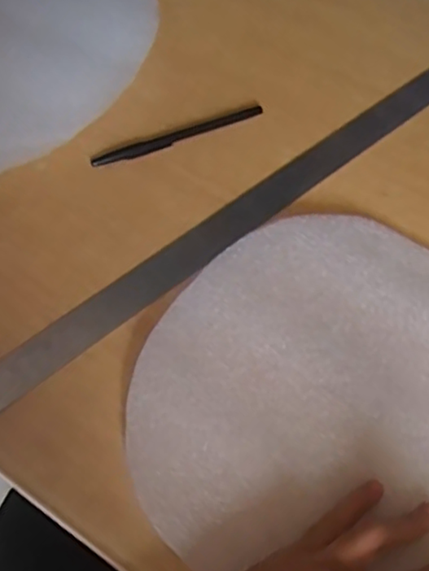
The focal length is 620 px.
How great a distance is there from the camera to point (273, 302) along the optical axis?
409 millimetres

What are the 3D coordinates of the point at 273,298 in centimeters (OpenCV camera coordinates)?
(3.9, 0.9, 41.0)

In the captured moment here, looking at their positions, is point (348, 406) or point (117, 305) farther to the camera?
point (117, 305)

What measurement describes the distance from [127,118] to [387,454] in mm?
319

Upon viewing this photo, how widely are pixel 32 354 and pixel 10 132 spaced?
0.184m

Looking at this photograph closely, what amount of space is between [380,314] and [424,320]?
1.16 inches

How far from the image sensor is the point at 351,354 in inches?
15.62

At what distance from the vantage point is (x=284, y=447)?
368 mm

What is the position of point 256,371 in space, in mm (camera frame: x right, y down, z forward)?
(27, 54, 386)

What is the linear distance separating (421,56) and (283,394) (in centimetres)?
35.1

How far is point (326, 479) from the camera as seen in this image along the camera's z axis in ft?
1.178

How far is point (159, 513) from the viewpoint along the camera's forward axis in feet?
1.134

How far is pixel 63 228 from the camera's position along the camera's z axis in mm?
450

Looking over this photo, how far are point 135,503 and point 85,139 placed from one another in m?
0.280

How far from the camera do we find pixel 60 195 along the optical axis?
463 millimetres

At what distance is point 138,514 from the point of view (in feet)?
1.140

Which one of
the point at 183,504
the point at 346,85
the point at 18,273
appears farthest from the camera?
the point at 346,85

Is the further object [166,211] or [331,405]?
[166,211]

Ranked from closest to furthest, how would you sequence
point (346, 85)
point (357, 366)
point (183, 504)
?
1. point (183, 504)
2. point (357, 366)
3. point (346, 85)

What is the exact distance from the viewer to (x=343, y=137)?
502 mm

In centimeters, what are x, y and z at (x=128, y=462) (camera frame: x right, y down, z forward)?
(-5.0, 10.2, 35.7)

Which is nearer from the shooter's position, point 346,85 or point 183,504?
point 183,504

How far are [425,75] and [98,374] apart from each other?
1.257ft
